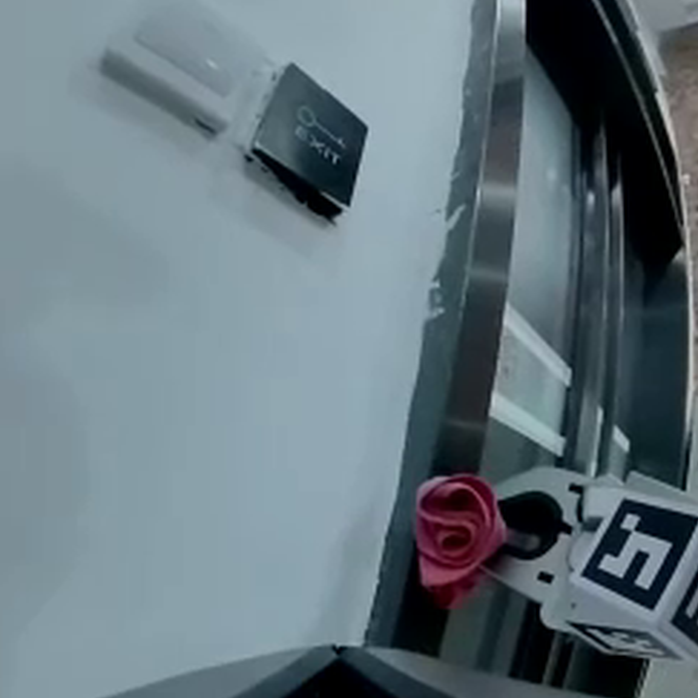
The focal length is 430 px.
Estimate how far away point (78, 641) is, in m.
0.20
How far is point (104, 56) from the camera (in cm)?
18.9
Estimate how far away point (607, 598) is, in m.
0.20
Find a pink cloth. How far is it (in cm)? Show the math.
Location: (458, 515)
Endpoints: (416, 546), (504, 534)
Apparent size = √((504 − 416)² + (546 − 534)²) = 89 px
Real size ≈ 6.4 cm
Distance = focal length × real size / apparent size = 430 × 6.4 / 89 = 30.9 cm
